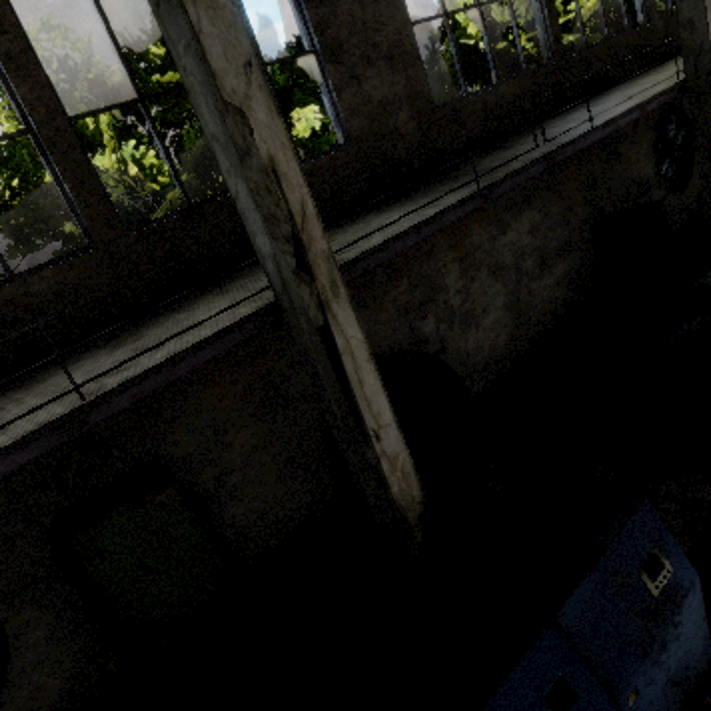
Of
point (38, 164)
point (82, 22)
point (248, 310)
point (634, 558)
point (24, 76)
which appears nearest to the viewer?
point (634, 558)

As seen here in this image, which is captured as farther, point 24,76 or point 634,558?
point 24,76

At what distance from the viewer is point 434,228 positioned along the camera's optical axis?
7526mm

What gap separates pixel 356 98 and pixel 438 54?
15918 millimetres

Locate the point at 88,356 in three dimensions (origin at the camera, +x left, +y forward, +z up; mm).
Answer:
(2748, 6820, -40)

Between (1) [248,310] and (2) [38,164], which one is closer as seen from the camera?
(1) [248,310]

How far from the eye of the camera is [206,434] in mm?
8388

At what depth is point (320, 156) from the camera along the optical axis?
9508 millimetres

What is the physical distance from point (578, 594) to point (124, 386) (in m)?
3.86

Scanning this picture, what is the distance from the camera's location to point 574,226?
531 inches

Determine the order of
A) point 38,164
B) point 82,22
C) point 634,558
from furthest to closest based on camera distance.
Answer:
point 82,22 → point 38,164 → point 634,558

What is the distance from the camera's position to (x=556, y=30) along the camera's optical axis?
42.1ft

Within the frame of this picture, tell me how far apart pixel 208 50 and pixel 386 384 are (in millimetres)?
5097

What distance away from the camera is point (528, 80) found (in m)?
12.3

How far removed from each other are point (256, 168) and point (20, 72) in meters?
3.39

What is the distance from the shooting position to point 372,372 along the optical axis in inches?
244

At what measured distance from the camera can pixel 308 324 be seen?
5852mm

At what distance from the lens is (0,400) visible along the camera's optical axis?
6.33m

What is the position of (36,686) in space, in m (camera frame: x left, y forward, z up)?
(3.59, 7.15, -3.76)

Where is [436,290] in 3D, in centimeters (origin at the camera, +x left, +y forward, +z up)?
(-141, 1097, 107)

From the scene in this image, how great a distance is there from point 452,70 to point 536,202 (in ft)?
46.2

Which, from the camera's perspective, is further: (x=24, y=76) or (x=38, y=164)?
(x=38, y=164)

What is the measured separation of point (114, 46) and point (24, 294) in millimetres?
3018
